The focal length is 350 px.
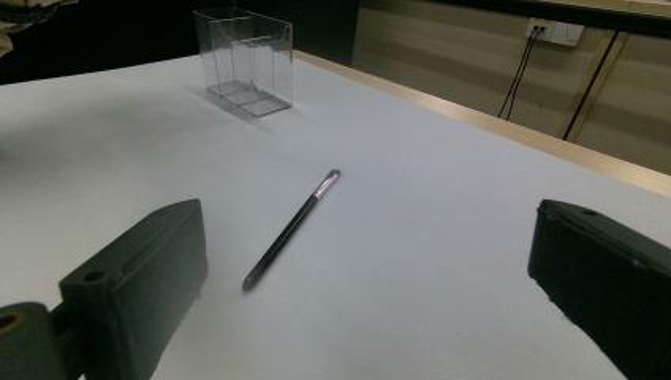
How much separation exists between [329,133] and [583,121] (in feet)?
4.327

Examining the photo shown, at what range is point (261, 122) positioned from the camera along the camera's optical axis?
409 mm

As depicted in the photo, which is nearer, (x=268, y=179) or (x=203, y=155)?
(x=268, y=179)

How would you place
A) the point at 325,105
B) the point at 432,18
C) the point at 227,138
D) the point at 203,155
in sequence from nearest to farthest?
the point at 203,155
the point at 227,138
the point at 325,105
the point at 432,18

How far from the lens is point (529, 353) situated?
189 millimetres

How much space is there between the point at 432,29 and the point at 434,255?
1.472 meters

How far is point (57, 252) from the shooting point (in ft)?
0.770

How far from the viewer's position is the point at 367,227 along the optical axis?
0.269 m

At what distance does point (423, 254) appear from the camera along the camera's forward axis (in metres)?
0.249

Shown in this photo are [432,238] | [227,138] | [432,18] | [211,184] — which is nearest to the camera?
[432,238]

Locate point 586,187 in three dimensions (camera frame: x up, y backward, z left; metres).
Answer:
(0.002, -0.328, -0.242)

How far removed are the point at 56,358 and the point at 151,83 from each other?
528 millimetres

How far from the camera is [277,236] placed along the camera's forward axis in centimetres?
25.6

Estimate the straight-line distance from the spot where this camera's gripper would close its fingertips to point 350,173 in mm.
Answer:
219

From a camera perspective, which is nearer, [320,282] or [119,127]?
[320,282]

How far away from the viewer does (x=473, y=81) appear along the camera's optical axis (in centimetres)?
145.9

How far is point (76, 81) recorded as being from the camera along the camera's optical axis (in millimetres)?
489

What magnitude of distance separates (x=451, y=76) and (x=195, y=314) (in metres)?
1.547

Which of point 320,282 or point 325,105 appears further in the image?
point 325,105

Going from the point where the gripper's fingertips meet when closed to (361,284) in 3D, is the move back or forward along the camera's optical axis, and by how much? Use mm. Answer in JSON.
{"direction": "forward", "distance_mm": 112}

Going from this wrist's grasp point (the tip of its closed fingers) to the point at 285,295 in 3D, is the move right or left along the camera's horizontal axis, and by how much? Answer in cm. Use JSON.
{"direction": "left", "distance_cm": 4.0}

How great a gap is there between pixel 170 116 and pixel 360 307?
33.2cm

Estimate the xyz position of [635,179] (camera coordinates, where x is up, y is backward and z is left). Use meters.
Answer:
(0.010, -0.374, -0.330)

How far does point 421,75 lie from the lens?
1.595 metres

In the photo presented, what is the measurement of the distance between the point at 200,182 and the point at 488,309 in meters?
0.248

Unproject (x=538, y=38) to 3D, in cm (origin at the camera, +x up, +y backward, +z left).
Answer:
(55.0, -124.8, -74.6)

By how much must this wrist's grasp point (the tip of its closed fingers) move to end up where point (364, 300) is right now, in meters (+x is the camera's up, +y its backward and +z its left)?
(-0.062, -0.102, -0.010)
